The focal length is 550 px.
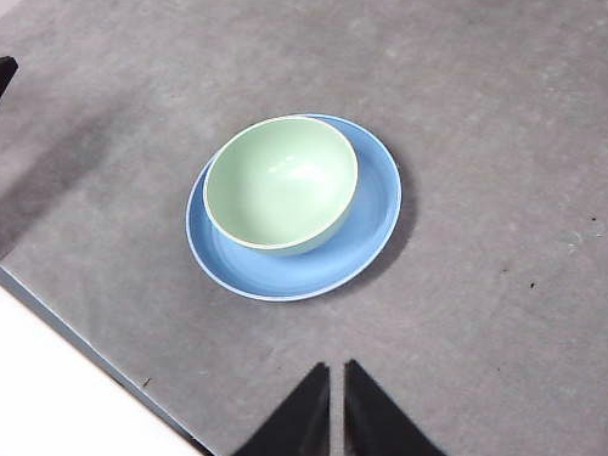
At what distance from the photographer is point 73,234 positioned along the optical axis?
22.32 inches

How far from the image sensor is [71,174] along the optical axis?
608 millimetres

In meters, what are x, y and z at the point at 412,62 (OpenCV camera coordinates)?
(0.116, -0.176, 0.586)

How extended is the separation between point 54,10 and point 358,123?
0.473m

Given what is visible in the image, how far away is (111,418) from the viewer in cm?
46.1

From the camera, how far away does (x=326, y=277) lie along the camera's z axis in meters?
0.471

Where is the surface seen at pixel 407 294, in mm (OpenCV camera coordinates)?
(87, 56, 455)

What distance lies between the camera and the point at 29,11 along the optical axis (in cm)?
77.4

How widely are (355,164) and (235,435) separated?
0.240 m

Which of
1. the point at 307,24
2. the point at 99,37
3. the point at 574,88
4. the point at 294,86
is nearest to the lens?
the point at 574,88

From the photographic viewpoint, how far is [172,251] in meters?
0.532

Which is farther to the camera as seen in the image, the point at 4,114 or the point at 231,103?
the point at 4,114

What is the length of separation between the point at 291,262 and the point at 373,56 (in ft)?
0.859

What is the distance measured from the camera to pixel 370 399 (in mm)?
100

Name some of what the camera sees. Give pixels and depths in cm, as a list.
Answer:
- plate (367, 219): 49.2 cm
- bowl (282, 183): 52.5 cm

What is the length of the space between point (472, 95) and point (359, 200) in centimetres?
16.5

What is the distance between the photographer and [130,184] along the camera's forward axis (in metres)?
0.584

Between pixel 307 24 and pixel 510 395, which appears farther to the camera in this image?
pixel 307 24
